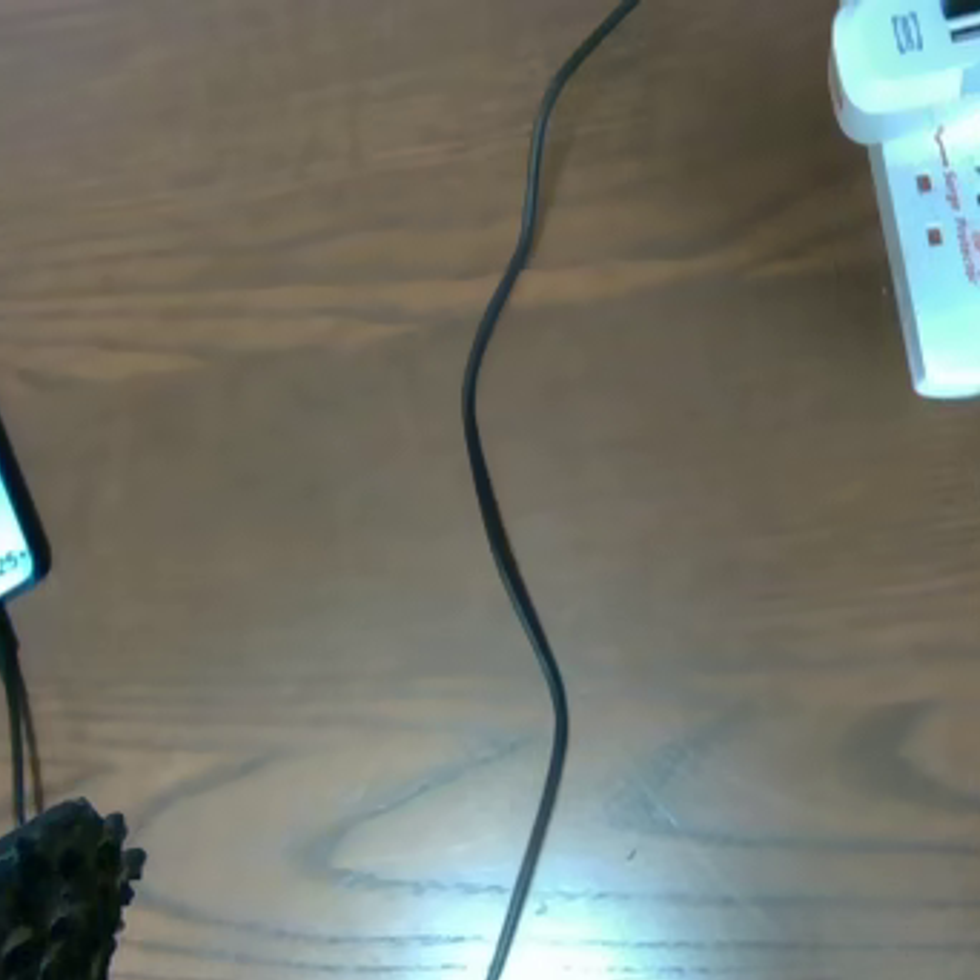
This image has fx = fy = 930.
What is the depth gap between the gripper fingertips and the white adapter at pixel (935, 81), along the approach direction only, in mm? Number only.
297
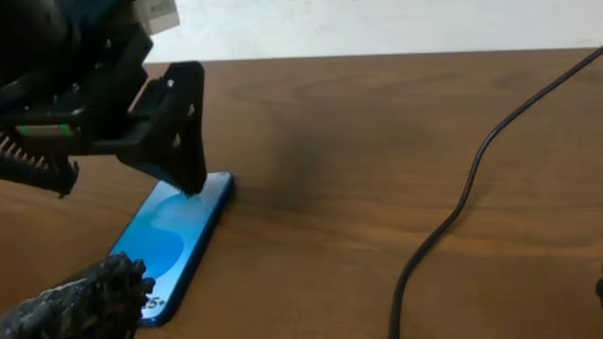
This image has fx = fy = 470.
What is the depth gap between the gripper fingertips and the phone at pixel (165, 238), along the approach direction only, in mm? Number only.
217
